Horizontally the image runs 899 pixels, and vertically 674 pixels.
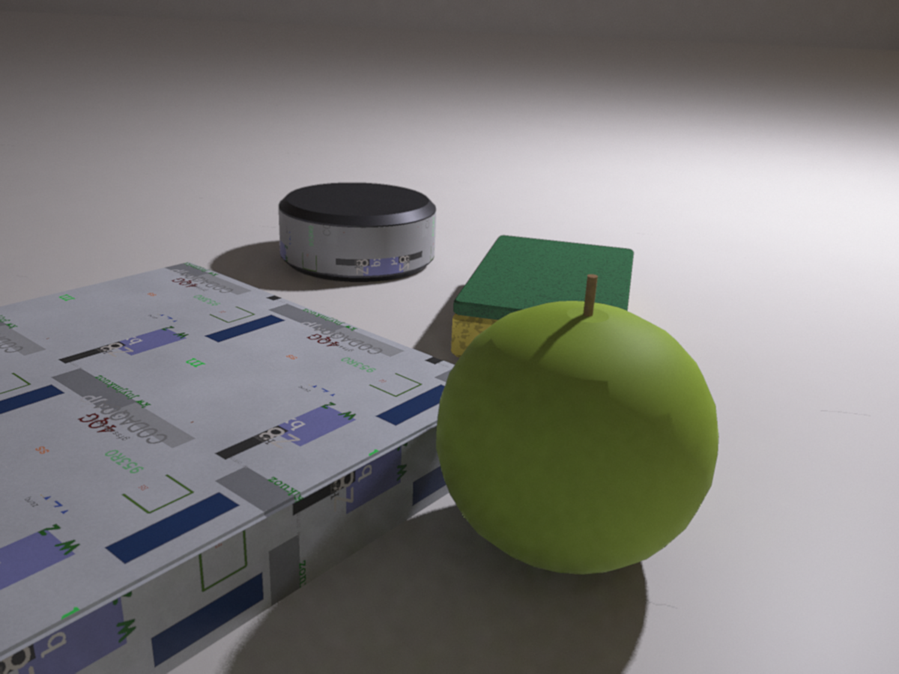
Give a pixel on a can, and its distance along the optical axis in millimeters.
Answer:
(356, 231), 407 millimeters

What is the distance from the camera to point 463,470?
0.646 feet

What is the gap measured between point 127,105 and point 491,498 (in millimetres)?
912

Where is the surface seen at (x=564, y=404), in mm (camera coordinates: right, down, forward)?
(26, 15, 183)

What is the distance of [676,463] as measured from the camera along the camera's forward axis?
0.186 meters

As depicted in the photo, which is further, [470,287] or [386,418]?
[470,287]

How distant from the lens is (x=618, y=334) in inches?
7.71

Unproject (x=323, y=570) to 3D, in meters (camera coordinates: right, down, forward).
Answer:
(-0.033, 0.060, 0.211)

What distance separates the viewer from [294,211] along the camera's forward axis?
41.8cm

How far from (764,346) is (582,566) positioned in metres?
0.209

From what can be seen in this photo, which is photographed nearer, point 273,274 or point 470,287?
point 470,287

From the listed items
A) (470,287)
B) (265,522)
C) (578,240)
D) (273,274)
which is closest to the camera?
(265,522)

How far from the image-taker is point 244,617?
19.3cm

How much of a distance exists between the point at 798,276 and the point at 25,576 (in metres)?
0.420

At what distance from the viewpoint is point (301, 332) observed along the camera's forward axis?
0.289 metres

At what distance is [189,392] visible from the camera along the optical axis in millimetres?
243

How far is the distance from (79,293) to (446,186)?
0.366 meters

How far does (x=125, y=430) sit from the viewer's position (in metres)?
0.220
